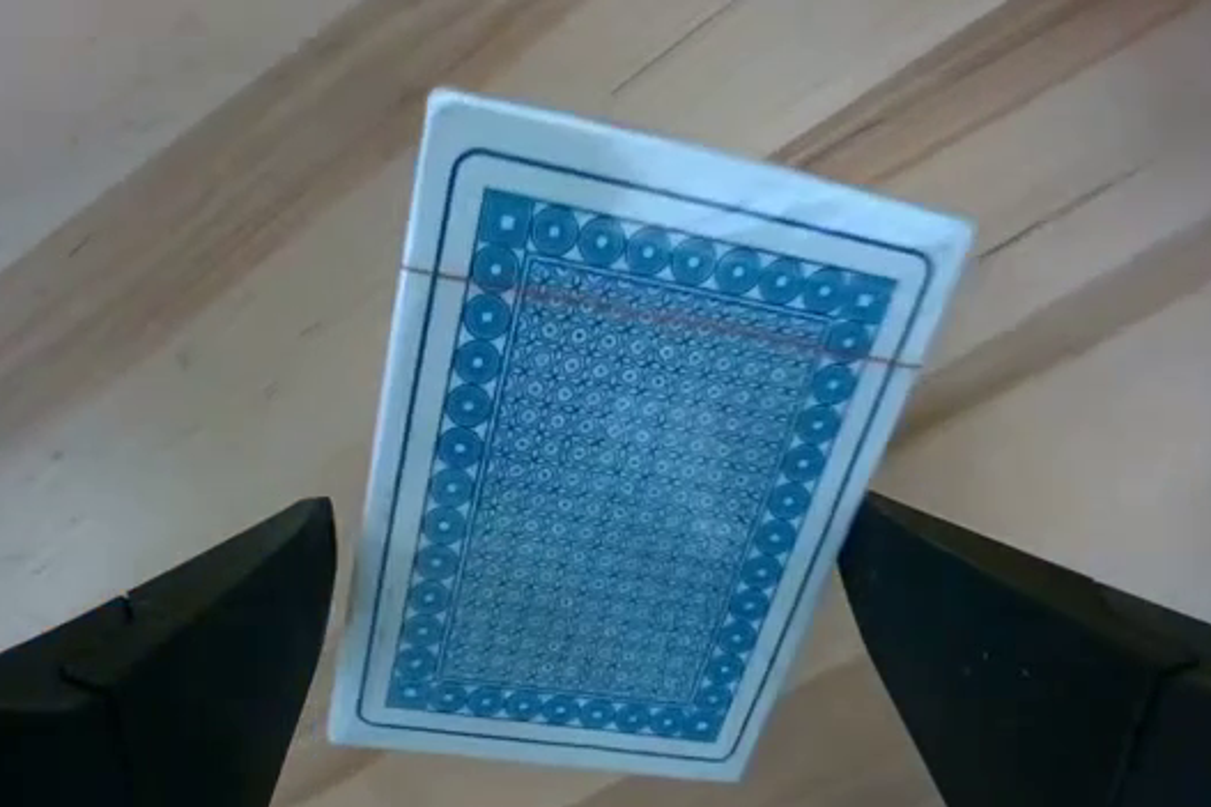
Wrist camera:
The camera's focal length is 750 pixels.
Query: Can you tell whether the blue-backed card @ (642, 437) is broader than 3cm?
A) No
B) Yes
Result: B
